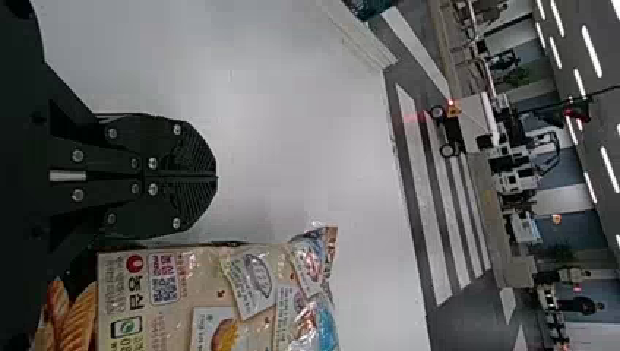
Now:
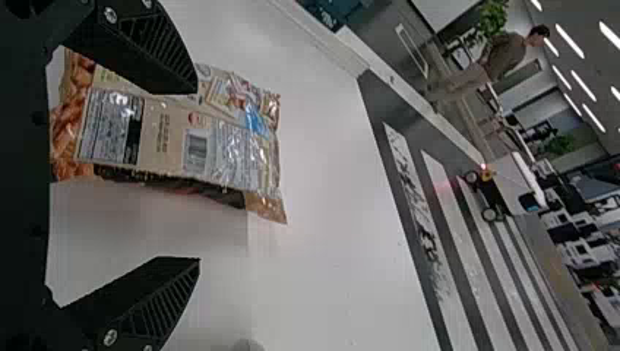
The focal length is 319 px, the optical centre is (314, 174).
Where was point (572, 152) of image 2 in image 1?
[526, 85]
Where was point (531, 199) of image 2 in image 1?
[487, 141]
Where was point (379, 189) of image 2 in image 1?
[401, 238]
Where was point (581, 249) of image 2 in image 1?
[511, 178]
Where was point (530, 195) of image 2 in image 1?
[487, 137]
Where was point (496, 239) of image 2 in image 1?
[448, 173]
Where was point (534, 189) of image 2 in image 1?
[492, 131]
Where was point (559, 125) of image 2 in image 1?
[522, 54]
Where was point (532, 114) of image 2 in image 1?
[502, 41]
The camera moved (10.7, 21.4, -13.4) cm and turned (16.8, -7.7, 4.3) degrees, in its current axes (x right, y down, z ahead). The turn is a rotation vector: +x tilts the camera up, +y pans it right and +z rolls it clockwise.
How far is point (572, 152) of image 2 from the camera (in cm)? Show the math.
Match in image 1: (526, 85)
Lens distortion: small
Corrected for the turn = (526, 85) rotated by (-16.8, 7.7, -4.3) degrees = (578, 159)
Disparity in y = 159 - 152 = 7 px, too small to triangulate
Estimated depth: about 1252.6 cm
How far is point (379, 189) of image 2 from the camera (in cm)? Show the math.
Match in image 1: (401, 238)
Lens distortion: small
Corrected for the turn = (401, 238) rotated by (-16.8, 7.7, -4.3) degrees = (472, 341)
Disparity in y = 341 - 189 = 152 px
Pixels from centre = 341 - 174 = 167 px
Depth = (focal length * move down - pixels from centre * move ahead) / disparity = (319 * 21.4 - 167 * (-13.4)) / 152 = (6826.6 - (-2237.8)) / 152 = 9064.4 / 152 = 59.6 cm
